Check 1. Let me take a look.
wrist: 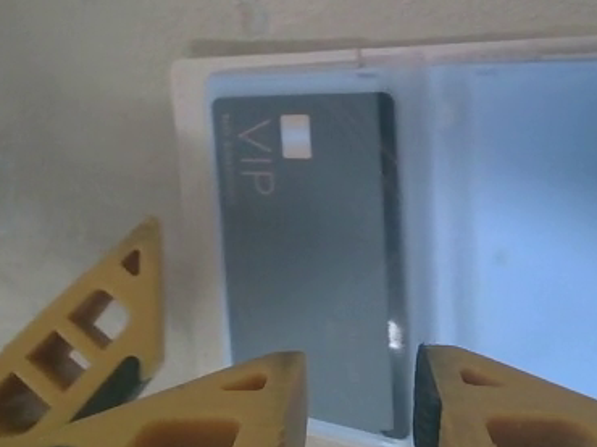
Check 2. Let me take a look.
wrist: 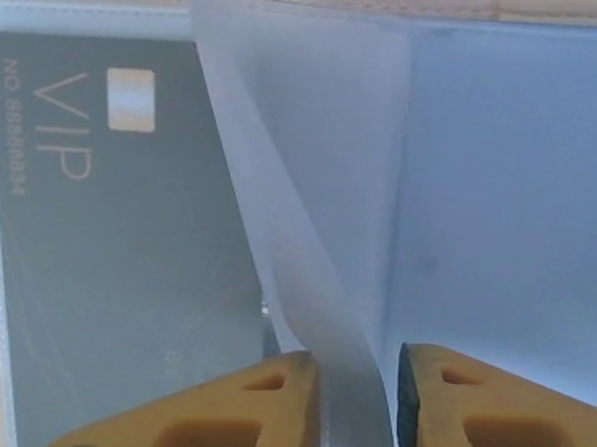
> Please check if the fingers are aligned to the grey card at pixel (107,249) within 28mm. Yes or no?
no
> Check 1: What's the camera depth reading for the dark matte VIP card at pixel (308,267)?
around 168mm
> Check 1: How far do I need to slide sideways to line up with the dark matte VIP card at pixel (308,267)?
left: 15mm
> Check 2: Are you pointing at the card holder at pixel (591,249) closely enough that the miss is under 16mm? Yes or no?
no
